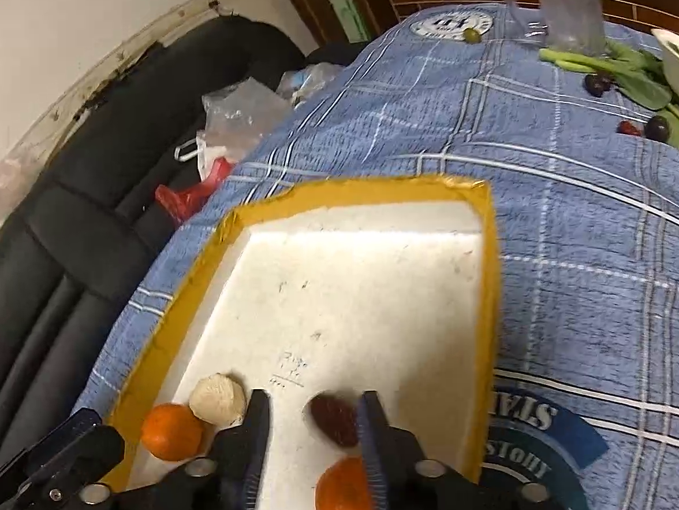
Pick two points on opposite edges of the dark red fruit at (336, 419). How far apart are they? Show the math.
Real span ≈ 2.0 cm
Opposite edges: (323, 433), (351, 405)
Span in pixels = √((351 − 323)² + (433 − 405)²) = 40 px
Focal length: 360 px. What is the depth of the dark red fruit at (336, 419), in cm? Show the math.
Distance = focal length × real span ÷ span in pixels = 360 × 2.0 ÷ 40 = 18.0 cm
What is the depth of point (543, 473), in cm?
12.0
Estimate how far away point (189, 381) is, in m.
0.225
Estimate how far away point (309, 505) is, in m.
0.156
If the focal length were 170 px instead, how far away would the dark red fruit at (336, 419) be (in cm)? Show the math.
Distance = focal length × real span ÷ span in pixels = 170 × 2.0 ÷ 40 = 8.5 cm
